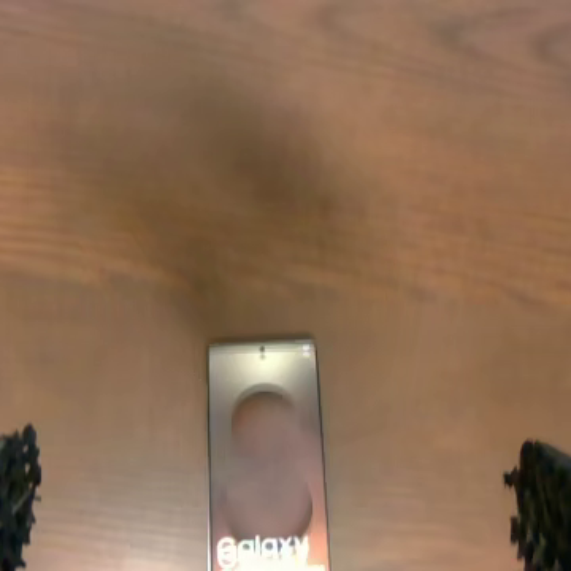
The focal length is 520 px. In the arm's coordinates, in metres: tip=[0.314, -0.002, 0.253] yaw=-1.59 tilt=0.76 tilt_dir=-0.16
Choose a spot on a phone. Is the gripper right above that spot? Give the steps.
Phone: pixel (267, 435)
Going straight down, the gripper lands at: (231, 449)
Error right in the image ≈ 0.024 m
Error up in the image ≈ 0.009 m
Image right, in the arm's axes = (cos(yaw), sin(yaw)) = (cos(-1.59), sin(-1.59)) = (-0.019, -1.000)
Image up, in the arm's axes = (-sin(yaw), cos(yaw)) = (1.000, -0.019)
Move = error right * image right + error up * image up = 0.024 * (-0.019, -1.000) + 0.009 * (1.000, -0.019) = (0.009, -0.024) m
Target = tip + move = (0.314, -0.002) + (0.009, -0.024) = (0.323, -0.026) m
Distance to move = sqrt(0.009^2 + (-0.024)^2) = 0.026 m
Lined up (within 0.02 m)? 0.026 >= 0.02, so no
